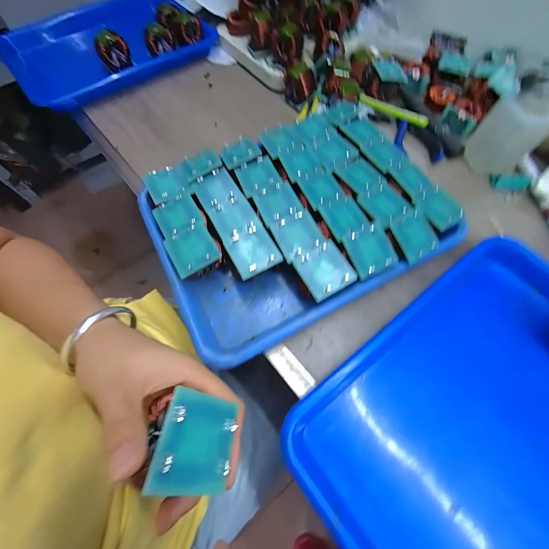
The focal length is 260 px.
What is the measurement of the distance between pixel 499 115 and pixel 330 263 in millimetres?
311

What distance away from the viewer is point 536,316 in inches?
10.44

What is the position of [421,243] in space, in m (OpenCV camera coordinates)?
(0.153, -0.032, 0.268)

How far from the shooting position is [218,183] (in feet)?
0.980

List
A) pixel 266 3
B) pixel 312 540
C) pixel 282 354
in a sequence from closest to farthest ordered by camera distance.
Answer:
pixel 282 354, pixel 266 3, pixel 312 540

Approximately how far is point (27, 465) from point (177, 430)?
8.8 centimetres

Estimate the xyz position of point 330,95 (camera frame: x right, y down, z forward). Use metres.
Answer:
(0.088, -0.282, 0.408)

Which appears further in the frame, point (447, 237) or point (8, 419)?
point (447, 237)

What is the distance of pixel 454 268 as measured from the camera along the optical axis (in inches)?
10.79

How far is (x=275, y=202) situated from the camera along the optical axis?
28.7 centimetres

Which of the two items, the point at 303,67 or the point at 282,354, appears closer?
the point at 282,354

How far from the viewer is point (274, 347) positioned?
267mm

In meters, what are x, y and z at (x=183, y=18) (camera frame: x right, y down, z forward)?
(-0.163, -0.455, 0.461)

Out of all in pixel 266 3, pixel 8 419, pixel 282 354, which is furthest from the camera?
pixel 266 3

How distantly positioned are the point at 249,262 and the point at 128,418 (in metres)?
0.156

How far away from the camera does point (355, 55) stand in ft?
1.437

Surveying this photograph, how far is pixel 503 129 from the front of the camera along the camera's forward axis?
33.2 cm

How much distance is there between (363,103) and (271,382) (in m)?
0.470

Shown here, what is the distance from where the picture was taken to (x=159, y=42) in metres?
0.450

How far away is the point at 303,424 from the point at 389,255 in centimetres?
17.7

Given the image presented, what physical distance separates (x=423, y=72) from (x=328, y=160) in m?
0.300

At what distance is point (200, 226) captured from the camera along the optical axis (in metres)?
0.272

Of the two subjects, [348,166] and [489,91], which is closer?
[348,166]
